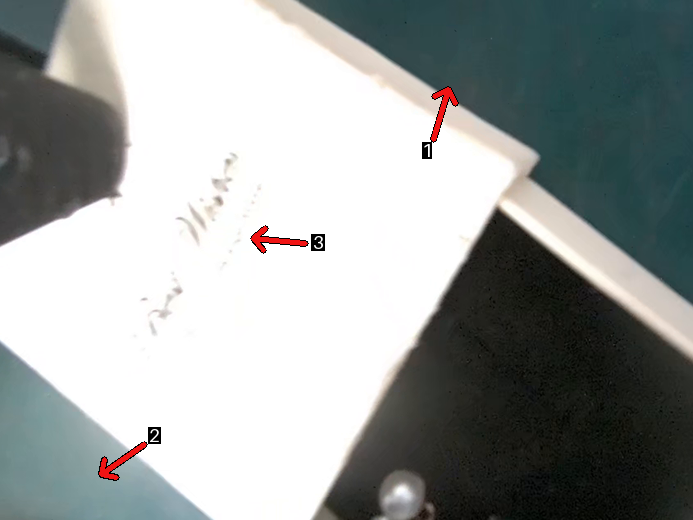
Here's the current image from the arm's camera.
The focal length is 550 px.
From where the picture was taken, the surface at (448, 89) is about 4.4 inches away.
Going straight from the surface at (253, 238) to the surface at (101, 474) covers 4.2 inches.
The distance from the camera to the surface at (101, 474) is 6.5 inches.
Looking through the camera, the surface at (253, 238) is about 3.7 inches away.
